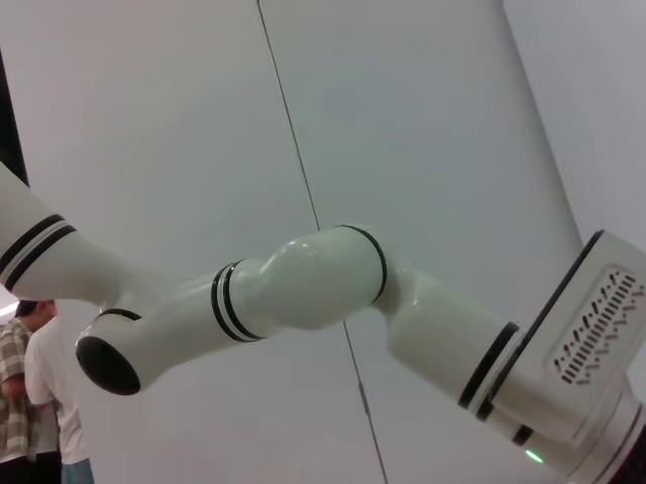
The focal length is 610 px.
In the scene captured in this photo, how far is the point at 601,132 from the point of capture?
33.27 inches

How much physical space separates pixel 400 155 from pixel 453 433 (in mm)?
427

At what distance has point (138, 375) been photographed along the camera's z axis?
0.480 metres

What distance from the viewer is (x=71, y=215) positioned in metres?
0.904

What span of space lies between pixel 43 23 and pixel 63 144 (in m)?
0.189

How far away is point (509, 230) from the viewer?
955 millimetres

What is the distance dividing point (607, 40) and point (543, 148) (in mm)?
210

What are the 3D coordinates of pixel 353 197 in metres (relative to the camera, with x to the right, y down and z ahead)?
(0.037, -0.072, 0.943)

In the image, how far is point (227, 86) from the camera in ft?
3.086

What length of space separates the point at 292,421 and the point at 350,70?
0.542 m

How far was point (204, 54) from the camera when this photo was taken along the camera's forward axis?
941 millimetres

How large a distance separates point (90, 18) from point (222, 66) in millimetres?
209

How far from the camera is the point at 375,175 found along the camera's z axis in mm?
949

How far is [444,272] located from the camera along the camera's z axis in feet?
3.084

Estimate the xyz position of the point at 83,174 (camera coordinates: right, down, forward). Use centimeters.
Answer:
(-36.5, -10.2, 91.3)

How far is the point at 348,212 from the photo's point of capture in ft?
3.082

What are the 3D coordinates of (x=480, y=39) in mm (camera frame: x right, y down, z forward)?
(239, -323, 975)

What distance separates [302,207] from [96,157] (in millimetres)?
314
